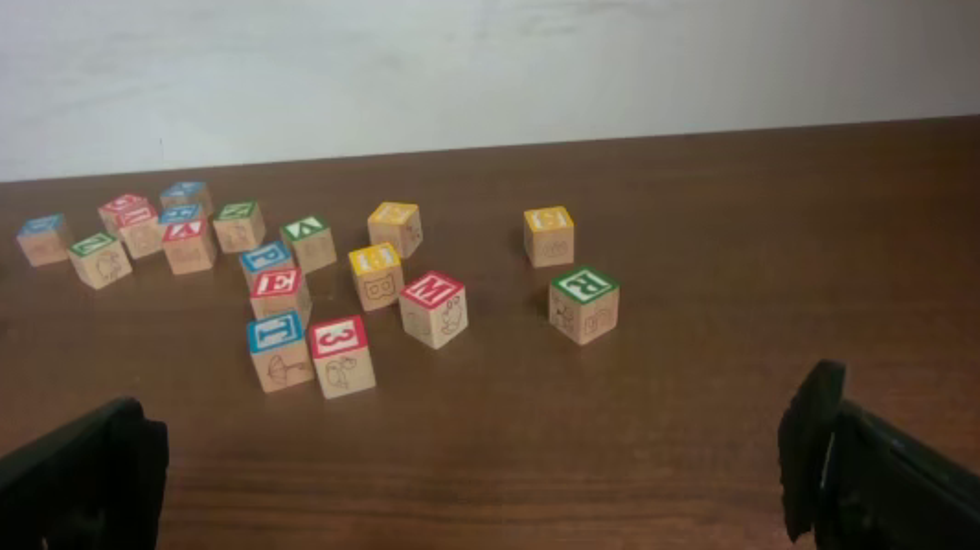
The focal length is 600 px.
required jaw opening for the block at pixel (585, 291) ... 3.8 cm
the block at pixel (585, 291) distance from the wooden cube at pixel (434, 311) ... 8.9 cm
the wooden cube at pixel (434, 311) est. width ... 3.9 cm
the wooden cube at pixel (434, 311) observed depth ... 35.2 cm
